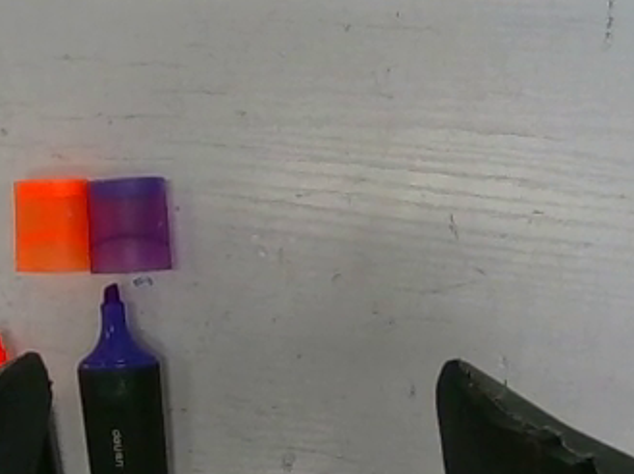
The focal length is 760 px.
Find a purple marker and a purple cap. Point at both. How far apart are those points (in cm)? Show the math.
Purple marker: pixel (120, 374), depth ≈ 24.1 cm
Purple cap: pixel (128, 207), depth ≈ 24.1 cm
Offset across the image ≈ 5.4 cm
Depth offset = 24.1 - 24.1 = 0.0 cm
Straight-line distance = √(offset across the image² + depth offset²) = √(5.4² + 0.0²) = 5.4 cm
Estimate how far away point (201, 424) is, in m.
0.256
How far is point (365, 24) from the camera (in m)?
0.239
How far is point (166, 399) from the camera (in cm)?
25.8
